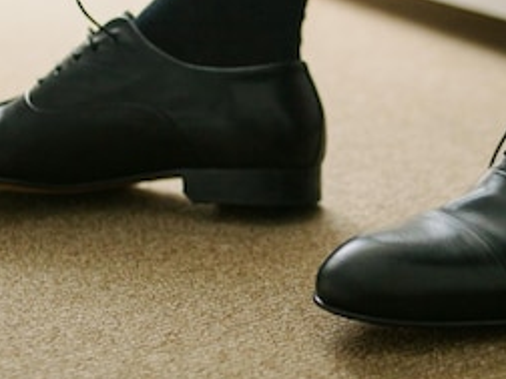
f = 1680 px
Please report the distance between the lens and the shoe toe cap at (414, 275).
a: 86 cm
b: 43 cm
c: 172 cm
a: 86 cm
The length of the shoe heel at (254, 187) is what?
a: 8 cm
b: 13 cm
a: 8 cm
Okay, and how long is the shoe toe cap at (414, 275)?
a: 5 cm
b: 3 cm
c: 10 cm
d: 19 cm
c: 10 cm
